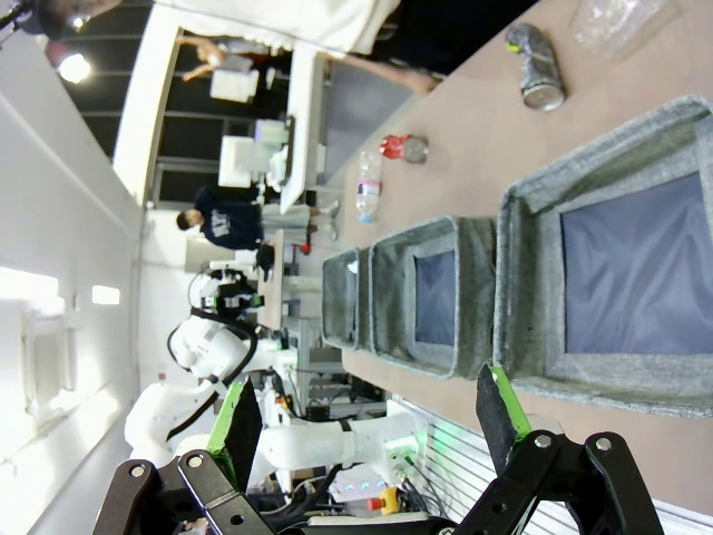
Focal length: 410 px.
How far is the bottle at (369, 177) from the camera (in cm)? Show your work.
True size: about 16.9 cm
Edge pixels: (367, 222), (371, 152)
Size in pixels = sqrt((371 - 367)^2 + (222 - 152)^2) = 70 px
Distance from the camera = focal length * true size / size in pixels = 410 * 16.9 / 70 = 99.0 cm
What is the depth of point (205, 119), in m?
5.215
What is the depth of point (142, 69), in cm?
456.6
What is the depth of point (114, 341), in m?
4.145
